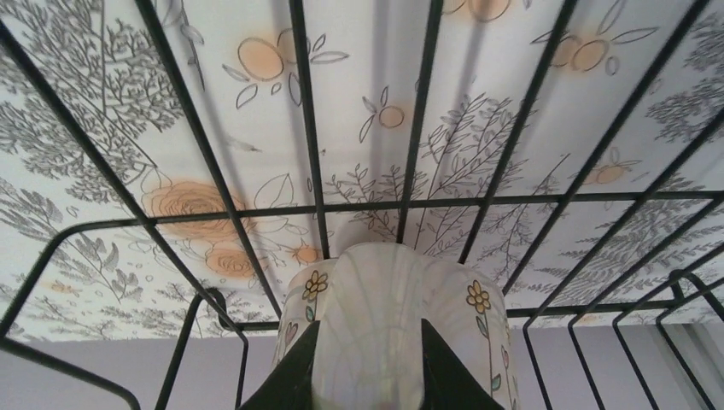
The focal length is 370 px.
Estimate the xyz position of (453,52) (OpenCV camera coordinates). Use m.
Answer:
(0.025, -0.043, 0.101)

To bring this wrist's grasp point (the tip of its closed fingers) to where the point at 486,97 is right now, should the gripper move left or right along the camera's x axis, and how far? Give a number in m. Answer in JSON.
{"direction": "right", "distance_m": 0.036}

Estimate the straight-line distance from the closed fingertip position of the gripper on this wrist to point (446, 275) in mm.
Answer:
36

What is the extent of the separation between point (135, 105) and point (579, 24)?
0.127 m

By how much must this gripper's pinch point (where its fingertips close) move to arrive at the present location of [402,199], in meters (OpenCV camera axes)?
(0.013, -0.037, 0.049)

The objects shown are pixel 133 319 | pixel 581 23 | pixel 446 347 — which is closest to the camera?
pixel 446 347

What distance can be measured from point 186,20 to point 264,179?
5.9 centimetres

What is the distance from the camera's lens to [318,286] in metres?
0.113

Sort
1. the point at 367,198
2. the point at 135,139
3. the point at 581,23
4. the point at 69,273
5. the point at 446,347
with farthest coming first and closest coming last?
the point at 69,273, the point at 367,198, the point at 135,139, the point at 581,23, the point at 446,347

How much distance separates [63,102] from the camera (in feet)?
0.350

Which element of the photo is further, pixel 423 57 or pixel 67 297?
pixel 67 297

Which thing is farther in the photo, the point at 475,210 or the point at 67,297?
the point at 67,297

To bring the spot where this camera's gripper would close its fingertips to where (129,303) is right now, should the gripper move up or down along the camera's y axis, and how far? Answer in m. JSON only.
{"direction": "down", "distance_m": 0.022}

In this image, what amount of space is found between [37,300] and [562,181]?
0.902 feet

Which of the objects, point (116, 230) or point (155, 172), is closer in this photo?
point (155, 172)

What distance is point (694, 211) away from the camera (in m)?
0.169

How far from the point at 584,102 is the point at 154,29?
0.124m

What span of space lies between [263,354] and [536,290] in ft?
0.681

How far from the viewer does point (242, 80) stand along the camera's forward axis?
10.4cm

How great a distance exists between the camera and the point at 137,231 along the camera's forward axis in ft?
0.517

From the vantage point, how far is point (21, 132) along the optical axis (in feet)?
0.375

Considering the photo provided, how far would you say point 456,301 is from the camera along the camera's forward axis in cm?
11.4

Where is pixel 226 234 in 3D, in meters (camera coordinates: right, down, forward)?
(-0.061, 0.012, 0.164)

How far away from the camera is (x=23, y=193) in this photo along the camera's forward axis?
136mm

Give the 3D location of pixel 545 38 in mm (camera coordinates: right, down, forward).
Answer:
(50, -46, 99)

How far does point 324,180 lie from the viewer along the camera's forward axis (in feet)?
0.455

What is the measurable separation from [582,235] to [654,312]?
0.157 m
